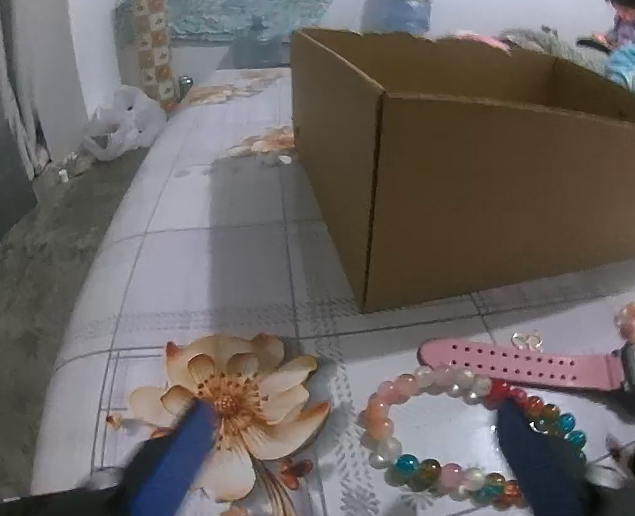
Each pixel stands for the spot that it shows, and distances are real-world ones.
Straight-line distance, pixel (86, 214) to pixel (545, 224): 1338mm.
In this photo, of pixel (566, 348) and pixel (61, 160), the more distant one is pixel (61, 160).
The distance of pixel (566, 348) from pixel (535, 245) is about 68mm.
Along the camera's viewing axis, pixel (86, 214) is 1144mm out.
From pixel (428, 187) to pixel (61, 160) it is 1901mm.
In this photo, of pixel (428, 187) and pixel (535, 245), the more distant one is pixel (535, 245).
